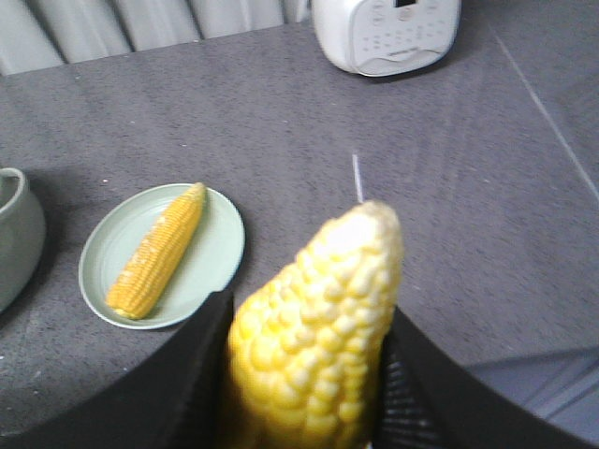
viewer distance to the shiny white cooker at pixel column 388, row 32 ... 641 millimetres.
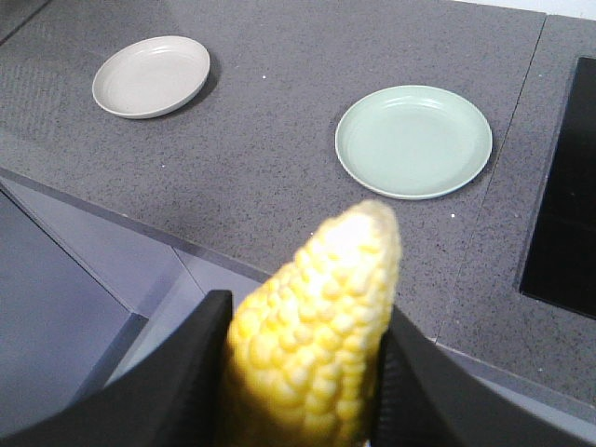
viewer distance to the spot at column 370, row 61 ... 733 millimetres.
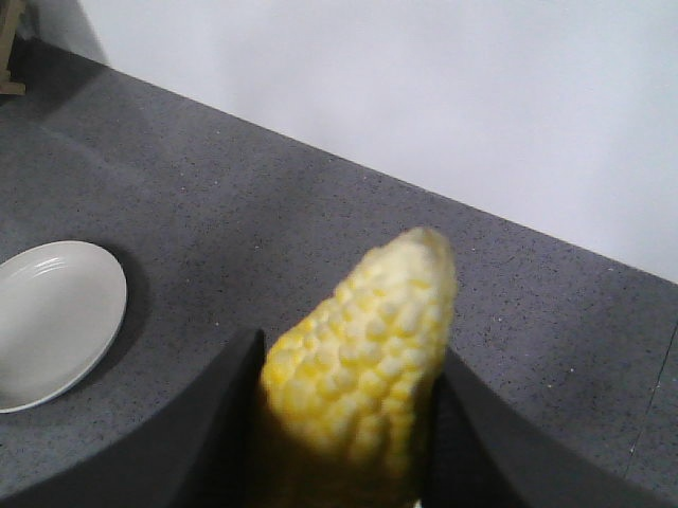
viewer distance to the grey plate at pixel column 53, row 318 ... 579 millimetres.
